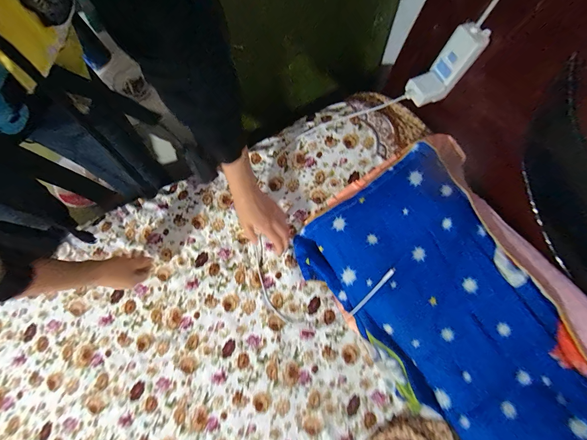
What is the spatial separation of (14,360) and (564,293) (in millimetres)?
1056

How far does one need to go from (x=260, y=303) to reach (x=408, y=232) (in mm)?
337

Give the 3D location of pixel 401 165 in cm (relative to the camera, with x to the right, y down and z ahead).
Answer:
(22.5, -11.4, 57.0)

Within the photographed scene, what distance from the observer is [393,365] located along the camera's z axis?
1.751 feet

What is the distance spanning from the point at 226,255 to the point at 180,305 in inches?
5.61

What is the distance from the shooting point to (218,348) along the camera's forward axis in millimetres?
571

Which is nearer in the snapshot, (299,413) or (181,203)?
(299,413)

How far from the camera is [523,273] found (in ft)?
1.578

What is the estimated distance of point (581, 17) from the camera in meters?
0.447

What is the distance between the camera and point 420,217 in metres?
0.539

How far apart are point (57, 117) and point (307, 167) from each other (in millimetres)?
455

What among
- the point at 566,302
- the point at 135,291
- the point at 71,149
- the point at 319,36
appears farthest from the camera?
the point at 319,36

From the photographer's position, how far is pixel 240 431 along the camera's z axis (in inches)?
20.96

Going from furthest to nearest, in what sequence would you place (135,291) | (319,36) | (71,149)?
(319,36) → (135,291) → (71,149)

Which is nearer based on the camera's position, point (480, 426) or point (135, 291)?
point (480, 426)

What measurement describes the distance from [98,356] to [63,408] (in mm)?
109

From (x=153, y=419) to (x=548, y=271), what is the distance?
0.774m

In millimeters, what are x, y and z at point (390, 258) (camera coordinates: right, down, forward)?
(187, 73, 530)

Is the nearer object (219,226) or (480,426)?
(480,426)

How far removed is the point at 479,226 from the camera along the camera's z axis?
1.683 feet

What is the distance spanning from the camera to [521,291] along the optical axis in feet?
1.569

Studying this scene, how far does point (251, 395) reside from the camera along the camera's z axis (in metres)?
0.547

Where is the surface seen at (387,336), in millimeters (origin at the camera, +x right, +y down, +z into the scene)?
(183, 227, 540)
